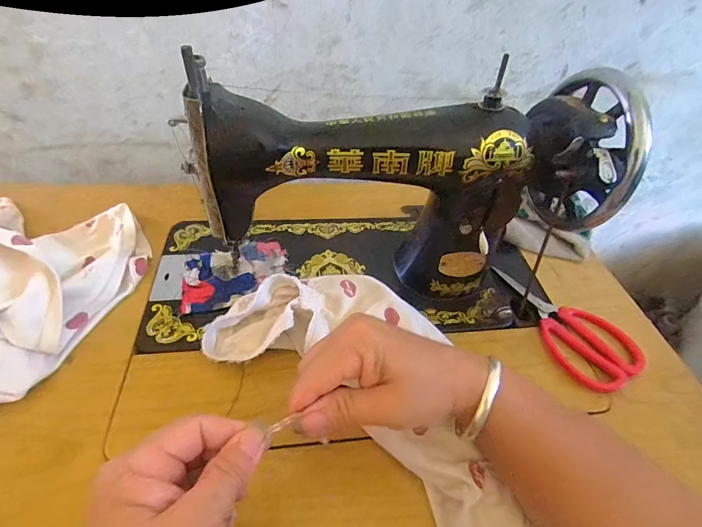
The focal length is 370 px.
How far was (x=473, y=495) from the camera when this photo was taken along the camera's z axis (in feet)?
0.801

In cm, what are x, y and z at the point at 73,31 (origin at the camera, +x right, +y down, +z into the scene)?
(-35.8, -29.9, 47.4)

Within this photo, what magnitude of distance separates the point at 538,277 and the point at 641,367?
0.128 m

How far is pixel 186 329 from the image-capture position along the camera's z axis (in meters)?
0.343

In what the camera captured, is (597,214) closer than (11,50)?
Yes

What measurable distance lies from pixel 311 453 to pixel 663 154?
898mm

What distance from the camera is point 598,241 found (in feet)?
3.392

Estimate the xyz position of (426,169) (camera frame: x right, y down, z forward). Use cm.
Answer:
(6.0, -7.4, 28.9)

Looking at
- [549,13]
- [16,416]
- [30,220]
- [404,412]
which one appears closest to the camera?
[404,412]

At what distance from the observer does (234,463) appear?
0.185 metres

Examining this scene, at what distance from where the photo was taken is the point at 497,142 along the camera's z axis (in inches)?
11.10

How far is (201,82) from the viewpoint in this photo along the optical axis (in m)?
0.261

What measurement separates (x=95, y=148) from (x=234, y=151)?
0.462m

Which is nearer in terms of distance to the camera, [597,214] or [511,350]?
[597,214]

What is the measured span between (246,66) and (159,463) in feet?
1.715

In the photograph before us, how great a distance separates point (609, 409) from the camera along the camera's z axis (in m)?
0.320

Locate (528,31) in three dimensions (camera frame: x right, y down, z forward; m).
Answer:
(0.267, -0.349, 0.553)

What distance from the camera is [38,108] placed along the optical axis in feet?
1.738

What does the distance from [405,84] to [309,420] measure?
54.4 cm

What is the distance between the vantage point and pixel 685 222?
93.7 cm

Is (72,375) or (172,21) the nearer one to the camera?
(72,375)

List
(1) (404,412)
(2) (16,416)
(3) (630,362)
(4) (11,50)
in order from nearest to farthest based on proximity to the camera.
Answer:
(1) (404,412) → (2) (16,416) → (3) (630,362) → (4) (11,50)

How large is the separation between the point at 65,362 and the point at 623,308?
21.77 inches
